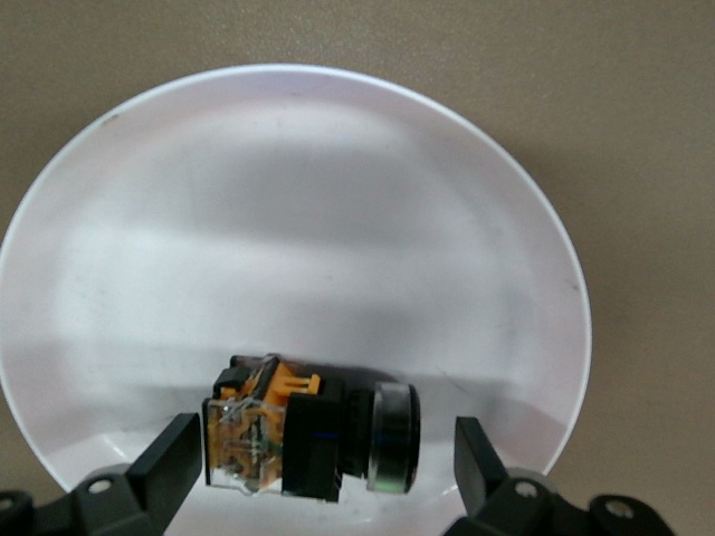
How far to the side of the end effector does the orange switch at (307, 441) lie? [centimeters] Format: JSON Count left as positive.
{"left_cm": 0.6}

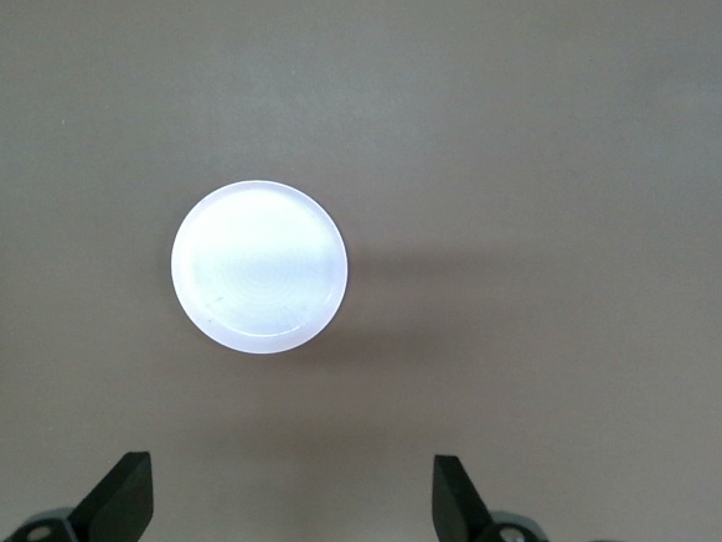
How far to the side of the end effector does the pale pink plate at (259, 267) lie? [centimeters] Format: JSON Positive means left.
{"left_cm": 6.0}

